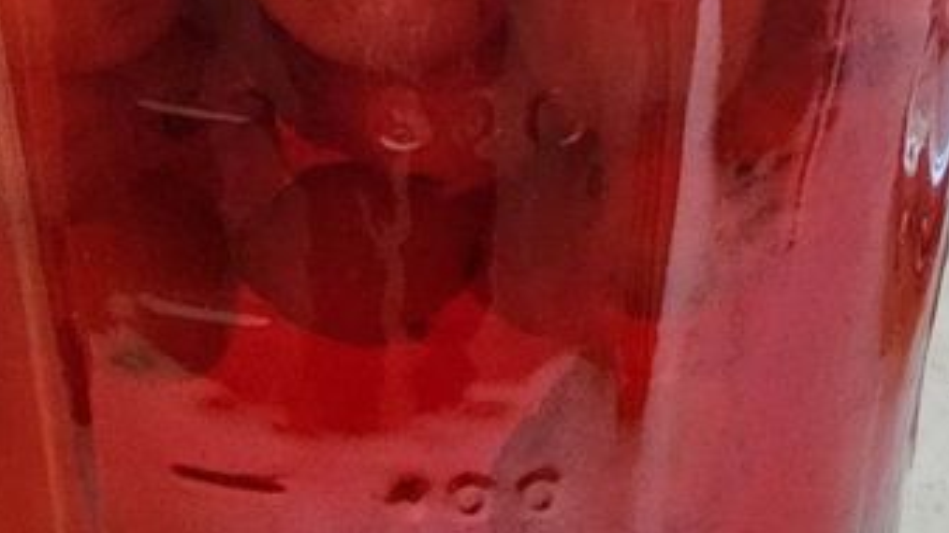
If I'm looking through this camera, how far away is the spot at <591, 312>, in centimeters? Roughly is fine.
28
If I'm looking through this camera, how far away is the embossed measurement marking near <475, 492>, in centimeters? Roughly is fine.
29
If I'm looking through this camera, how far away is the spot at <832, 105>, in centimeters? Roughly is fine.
28
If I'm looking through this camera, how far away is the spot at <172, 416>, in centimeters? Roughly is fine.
29
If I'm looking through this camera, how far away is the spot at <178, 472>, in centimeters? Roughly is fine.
29
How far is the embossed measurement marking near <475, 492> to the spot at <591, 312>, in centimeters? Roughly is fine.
2
